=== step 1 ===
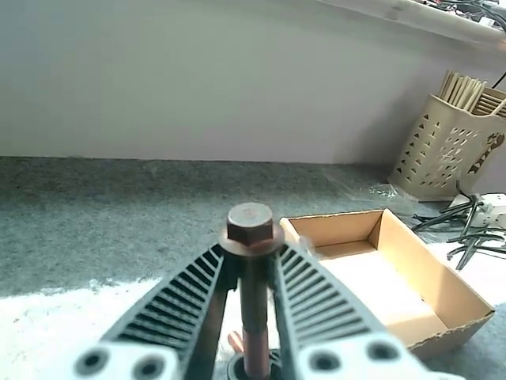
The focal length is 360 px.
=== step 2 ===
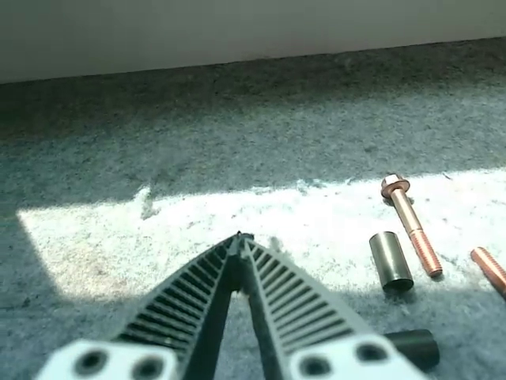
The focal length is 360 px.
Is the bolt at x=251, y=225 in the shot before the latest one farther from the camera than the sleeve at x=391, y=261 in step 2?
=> no
